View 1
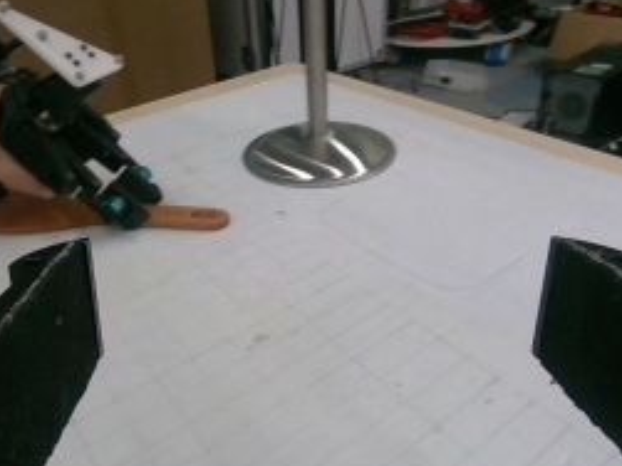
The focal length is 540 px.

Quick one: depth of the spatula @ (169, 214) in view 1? 427 mm.
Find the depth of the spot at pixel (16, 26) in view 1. 363 mm.
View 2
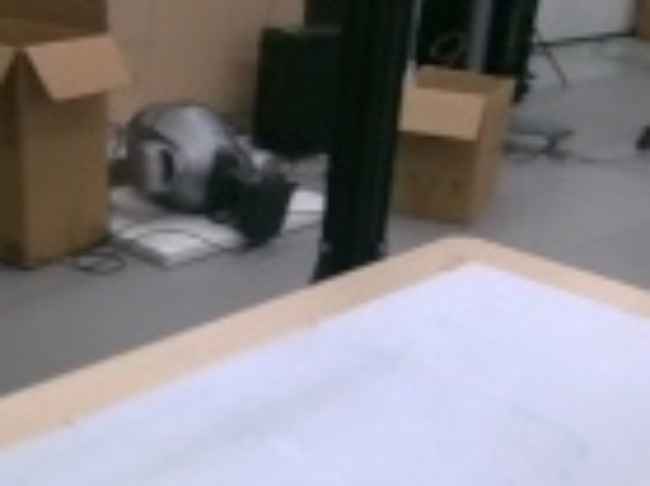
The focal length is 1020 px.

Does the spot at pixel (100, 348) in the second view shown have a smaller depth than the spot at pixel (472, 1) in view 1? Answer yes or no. Yes.
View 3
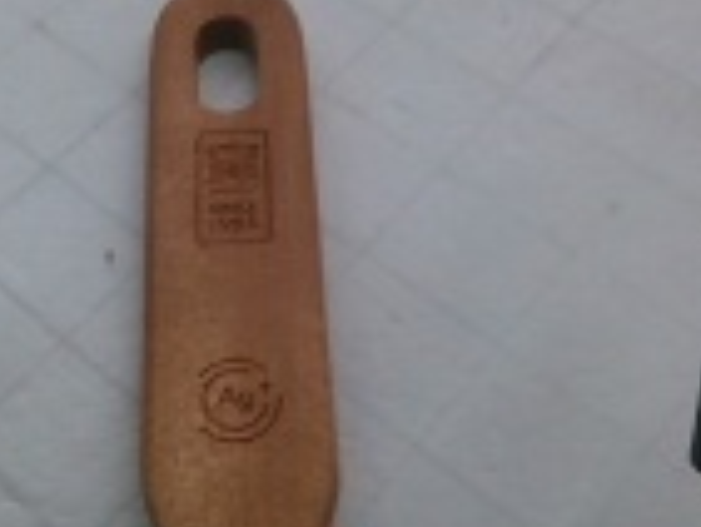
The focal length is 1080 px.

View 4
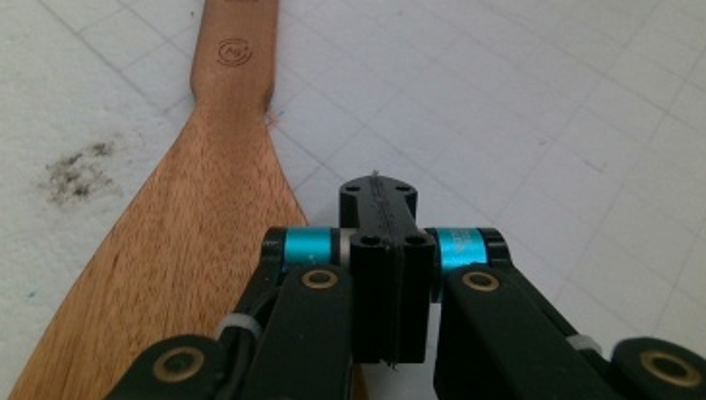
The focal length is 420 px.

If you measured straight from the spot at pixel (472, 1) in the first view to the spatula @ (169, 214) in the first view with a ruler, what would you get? 3070 mm.
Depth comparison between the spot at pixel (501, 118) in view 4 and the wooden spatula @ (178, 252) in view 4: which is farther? The spot at pixel (501, 118) in view 4.
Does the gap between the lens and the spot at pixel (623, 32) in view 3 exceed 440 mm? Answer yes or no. No.
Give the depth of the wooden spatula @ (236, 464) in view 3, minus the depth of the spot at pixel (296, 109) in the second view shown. -3286 mm.
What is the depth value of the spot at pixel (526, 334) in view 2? 703 mm.
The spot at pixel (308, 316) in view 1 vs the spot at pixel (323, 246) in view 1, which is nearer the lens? The spot at pixel (308, 316) in view 1.
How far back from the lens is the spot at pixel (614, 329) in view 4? 110 mm.
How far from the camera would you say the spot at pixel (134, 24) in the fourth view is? 139 mm.
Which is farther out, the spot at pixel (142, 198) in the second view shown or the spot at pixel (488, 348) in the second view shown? The spot at pixel (142, 198) in the second view shown.
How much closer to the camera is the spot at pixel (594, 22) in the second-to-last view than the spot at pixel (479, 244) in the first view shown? 202 mm.
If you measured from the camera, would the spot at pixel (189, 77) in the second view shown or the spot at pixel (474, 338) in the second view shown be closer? The spot at pixel (474, 338) in the second view shown.
